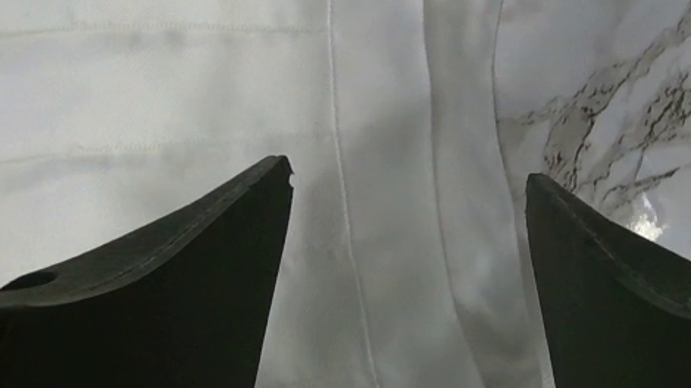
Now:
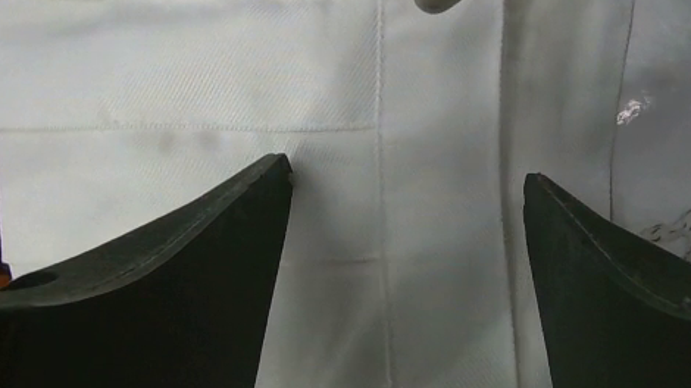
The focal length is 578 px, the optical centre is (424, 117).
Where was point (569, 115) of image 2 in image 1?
[465, 34]
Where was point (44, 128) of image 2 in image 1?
[2, 30]
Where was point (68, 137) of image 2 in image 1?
[32, 38]
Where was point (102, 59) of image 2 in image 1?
out of view
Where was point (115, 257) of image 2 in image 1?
on the gripper
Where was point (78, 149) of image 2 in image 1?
[45, 48]
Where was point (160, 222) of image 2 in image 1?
on the gripper
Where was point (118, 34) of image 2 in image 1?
out of view
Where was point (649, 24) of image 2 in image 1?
out of view
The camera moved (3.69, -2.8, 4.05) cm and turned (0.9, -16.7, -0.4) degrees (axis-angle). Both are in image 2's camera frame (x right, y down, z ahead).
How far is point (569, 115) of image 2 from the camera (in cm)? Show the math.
Match in image 1: (465, 34)
Lens distortion: small
Corrected for the turn = (465, 34) rotated by (-0.9, 16.7, 0.4) degrees = (643, 39)
Shift in y = 39 − 115 = -76 px
Pixels from centre = 39 − 117 = -78 px
Depth = (focal length × move down − pixels from centre × move ahead) ÷ shift = (578 × (-2.8) − (-78) × 4.05) ÷ (-76) = (-1618.4 − (-315.9)) ÷ (-76) = -1302.5 ÷ (-76) = 17.1 cm
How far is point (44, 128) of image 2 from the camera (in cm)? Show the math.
Match in image 1: (2, 30)
Lens distortion: small
Corrected for the turn = (2, 30) rotated by (-0.9, 16.7, 0.4) degrees = (221, 49)
Shift in x = 221 − 44 = 177 px
Pixels from centre = 221 − 424 = -203 px
Depth = (focal length × move right − pixels from centre × move ahead) ÷ shift = (578 × 3.69 − (-203) × 4.05) ÷ 177 = (2132.82 − (-822.15)) ÷ 177 = 2954.97 ÷ 177 = 16.7 cm
